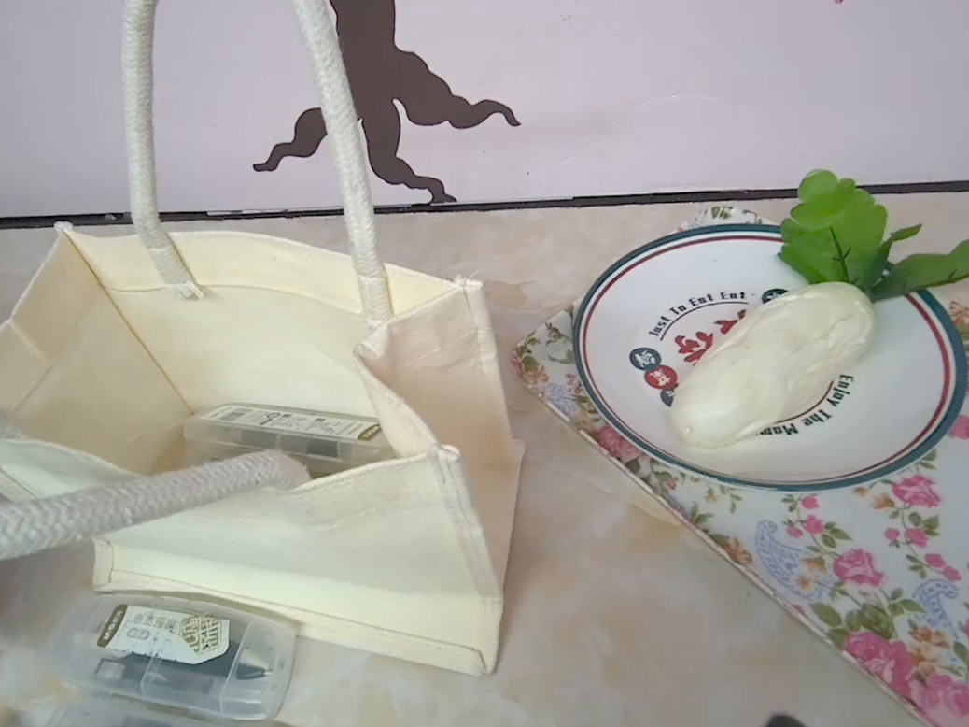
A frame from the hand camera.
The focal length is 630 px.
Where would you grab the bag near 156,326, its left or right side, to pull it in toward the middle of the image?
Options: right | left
right
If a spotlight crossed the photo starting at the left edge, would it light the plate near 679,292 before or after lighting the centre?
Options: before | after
after
